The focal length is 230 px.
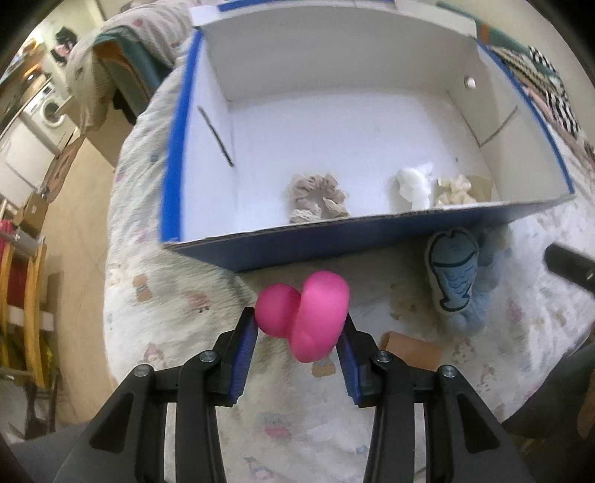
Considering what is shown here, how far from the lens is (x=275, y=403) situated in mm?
150

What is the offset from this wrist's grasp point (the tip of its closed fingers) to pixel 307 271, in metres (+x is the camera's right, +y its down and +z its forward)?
(0.010, -0.019, 0.058)

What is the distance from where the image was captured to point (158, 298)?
0.18 m

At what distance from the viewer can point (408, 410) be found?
49 mm

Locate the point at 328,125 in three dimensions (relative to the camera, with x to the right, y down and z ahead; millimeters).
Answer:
(37, -142, 224)

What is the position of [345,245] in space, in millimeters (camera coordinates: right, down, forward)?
(31, -5, 139)

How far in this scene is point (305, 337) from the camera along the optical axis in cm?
8.7

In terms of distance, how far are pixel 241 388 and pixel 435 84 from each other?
40.1 cm

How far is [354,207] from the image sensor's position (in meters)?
0.20

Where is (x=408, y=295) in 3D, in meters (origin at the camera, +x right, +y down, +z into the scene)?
(0.096, 0.037, 0.176)

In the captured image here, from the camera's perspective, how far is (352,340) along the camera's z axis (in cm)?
8.9

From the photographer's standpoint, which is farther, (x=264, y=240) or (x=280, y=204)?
(x=280, y=204)

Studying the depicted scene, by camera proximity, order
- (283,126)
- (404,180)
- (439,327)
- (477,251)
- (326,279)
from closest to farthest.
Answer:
(326,279), (477,251), (439,327), (404,180), (283,126)

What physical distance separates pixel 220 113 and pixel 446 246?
23.4 cm

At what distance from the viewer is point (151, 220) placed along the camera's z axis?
0.712ft

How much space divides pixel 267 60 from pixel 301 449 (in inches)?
14.72

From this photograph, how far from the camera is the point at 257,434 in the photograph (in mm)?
139

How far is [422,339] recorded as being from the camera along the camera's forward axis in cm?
16.1

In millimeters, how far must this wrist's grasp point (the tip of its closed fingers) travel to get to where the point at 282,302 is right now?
33

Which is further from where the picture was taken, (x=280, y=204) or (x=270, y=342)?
(x=280, y=204)

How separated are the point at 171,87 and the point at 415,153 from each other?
16.12 inches

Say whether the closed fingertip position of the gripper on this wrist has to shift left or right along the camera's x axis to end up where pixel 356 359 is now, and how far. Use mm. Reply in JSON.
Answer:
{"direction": "right", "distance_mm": 23}

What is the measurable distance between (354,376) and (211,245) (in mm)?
76

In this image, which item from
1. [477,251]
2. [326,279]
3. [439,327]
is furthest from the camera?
[439,327]

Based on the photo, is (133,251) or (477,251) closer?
(477,251)

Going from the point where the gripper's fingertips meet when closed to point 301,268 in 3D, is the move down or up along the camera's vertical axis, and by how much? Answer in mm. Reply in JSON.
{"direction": "up", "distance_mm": 22}

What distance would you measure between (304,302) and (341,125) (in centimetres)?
21.6
